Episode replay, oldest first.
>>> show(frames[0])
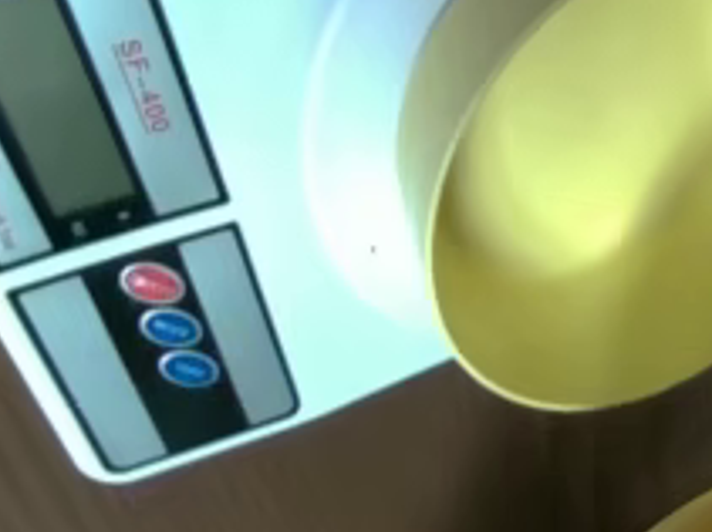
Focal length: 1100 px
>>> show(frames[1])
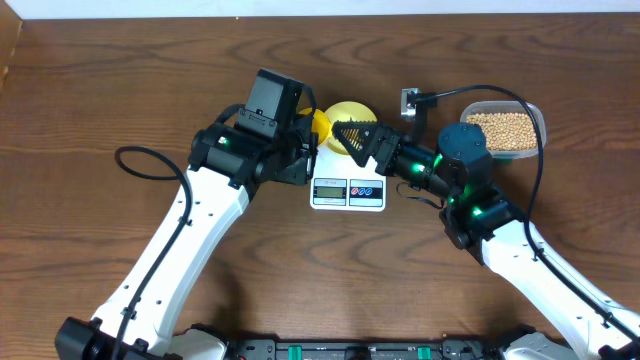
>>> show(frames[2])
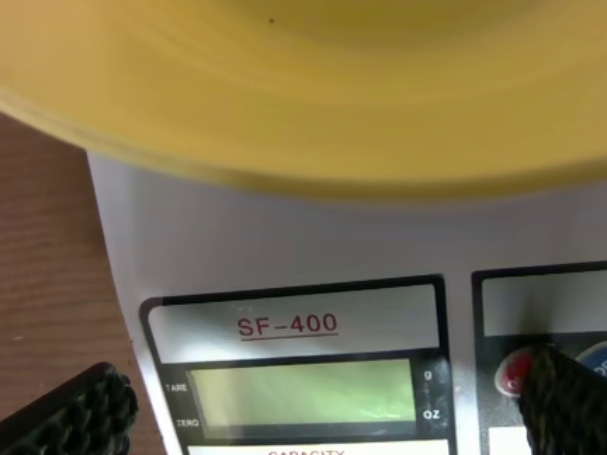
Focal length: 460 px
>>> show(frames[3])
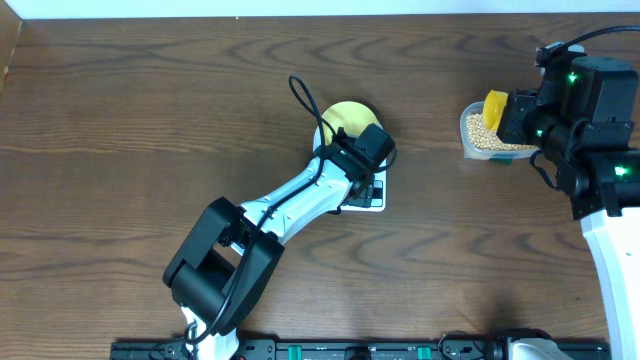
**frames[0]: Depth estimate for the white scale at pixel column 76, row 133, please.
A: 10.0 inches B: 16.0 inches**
A: 10.0 inches

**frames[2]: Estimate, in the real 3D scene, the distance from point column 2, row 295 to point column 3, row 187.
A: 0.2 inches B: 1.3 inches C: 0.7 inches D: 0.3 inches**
B: 1.3 inches

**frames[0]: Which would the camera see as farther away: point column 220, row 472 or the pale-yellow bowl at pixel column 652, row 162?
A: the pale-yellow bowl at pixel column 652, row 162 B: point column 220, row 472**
B: point column 220, row 472

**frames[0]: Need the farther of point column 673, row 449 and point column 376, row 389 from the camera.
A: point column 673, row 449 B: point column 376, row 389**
A: point column 673, row 449

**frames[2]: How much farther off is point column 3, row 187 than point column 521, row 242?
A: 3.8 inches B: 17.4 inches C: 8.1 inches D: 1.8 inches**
D: 1.8 inches

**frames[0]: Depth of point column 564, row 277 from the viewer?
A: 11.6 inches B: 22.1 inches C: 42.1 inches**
A: 11.6 inches

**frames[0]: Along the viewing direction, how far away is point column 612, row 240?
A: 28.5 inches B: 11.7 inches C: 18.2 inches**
B: 11.7 inches

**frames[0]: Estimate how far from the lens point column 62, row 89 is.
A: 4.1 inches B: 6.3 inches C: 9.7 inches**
C: 9.7 inches

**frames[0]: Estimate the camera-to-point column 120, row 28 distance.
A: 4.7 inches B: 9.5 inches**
B: 9.5 inches

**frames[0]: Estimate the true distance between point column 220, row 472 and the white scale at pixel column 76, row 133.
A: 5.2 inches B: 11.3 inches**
A: 5.2 inches

